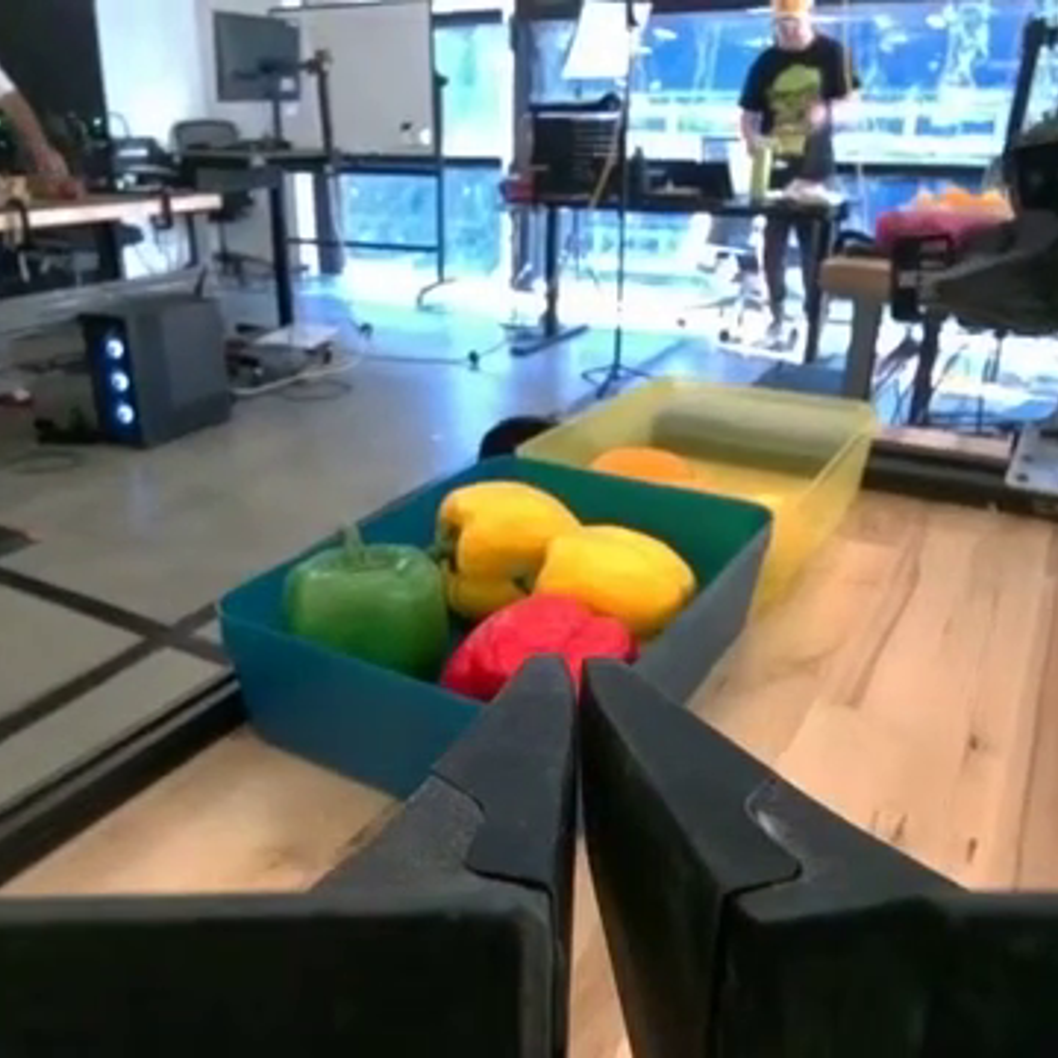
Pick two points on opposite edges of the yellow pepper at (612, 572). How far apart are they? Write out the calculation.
Physical span ≈ 6.8 cm
Endpoints: (551, 546), (684, 603)
Span in the image = √((684 − 551)² + (603 − 546)²) = 145 px
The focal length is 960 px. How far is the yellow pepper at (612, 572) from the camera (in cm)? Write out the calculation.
Depth = focal length × physical span / span in the image = 960 × 6.8 / 145 = 45.0 cm
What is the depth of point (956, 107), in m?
3.958
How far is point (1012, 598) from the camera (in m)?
0.570
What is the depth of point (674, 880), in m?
0.068
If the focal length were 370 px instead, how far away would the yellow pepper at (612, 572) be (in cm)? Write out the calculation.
Depth = focal length × physical span / span in the image = 370 × 6.8 / 145 = 17.4 cm
